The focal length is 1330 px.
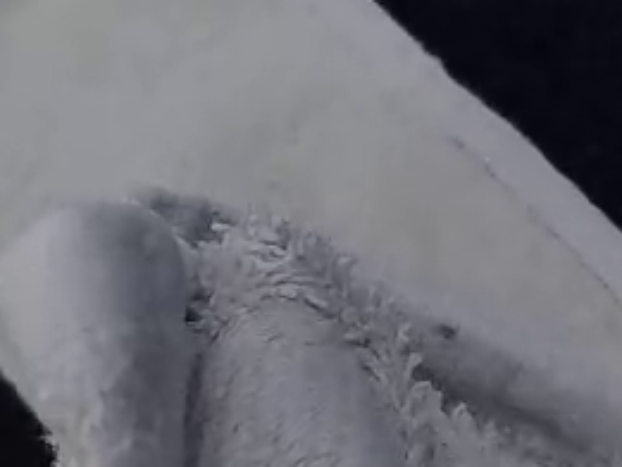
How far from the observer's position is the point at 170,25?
0.821ft

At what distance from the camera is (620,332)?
19.1cm

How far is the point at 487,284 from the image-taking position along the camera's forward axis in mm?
202

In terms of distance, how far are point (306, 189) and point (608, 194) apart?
0.05 metres

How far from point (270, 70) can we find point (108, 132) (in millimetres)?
33

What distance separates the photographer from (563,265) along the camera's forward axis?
0.658 feet

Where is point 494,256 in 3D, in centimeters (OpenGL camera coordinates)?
(2.9, -0.3, -20.5)

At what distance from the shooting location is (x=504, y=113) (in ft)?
0.73

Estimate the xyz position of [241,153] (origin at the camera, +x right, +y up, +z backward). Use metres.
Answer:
(-0.012, 0.014, -0.231)

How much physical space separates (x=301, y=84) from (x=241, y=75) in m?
0.01

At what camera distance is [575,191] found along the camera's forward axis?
20.7 centimetres

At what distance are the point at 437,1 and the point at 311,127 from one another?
36 millimetres

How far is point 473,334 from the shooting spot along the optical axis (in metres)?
0.20

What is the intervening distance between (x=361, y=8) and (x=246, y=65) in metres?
0.02

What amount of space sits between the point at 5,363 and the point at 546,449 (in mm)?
118

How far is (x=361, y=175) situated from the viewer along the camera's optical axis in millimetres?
221

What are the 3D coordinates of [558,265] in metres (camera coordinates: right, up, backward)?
(0.038, -0.005, -0.201)

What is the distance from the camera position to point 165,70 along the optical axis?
24.6 cm
